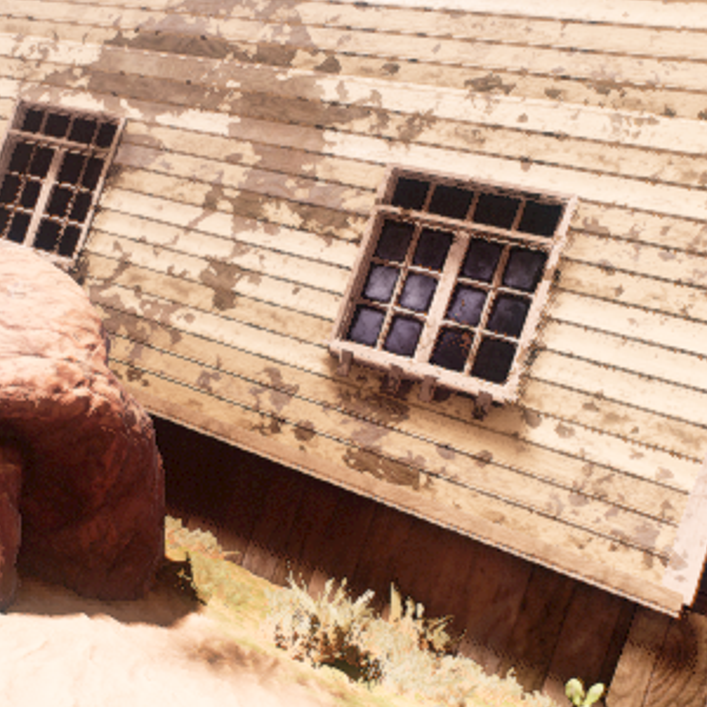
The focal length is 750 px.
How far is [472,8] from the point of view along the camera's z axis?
235 inches

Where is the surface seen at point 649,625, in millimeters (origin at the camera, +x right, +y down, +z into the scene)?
(1783, 1686, 4960)

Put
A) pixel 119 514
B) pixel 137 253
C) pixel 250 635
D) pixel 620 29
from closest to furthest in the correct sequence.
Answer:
pixel 119 514 → pixel 250 635 → pixel 620 29 → pixel 137 253

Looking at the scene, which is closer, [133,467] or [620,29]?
[133,467]

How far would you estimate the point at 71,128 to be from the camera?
705 centimetres

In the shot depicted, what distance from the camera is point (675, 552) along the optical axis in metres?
4.98

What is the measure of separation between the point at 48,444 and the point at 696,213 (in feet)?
14.2

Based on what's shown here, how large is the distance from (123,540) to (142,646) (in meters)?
0.67

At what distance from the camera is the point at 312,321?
594cm

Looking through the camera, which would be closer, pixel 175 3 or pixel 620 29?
pixel 620 29

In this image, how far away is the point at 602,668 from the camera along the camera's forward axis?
510cm

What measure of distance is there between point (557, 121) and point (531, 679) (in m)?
3.86

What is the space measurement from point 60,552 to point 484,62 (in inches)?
181

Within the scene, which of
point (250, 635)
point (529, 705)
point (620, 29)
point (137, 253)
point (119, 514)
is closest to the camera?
point (119, 514)

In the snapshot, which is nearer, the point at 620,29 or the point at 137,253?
the point at 620,29

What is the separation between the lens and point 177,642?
3.97 meters

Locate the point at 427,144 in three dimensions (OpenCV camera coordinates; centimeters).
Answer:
(53, -159, 591)

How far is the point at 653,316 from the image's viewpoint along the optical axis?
5.27 meters

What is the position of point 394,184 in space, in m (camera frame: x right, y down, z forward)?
(0.28, -1.31, 5.97)

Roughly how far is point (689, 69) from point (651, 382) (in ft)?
7.06

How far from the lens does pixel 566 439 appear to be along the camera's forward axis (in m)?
5.28

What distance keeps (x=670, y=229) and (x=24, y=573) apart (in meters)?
4.61

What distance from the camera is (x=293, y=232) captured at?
6.12m
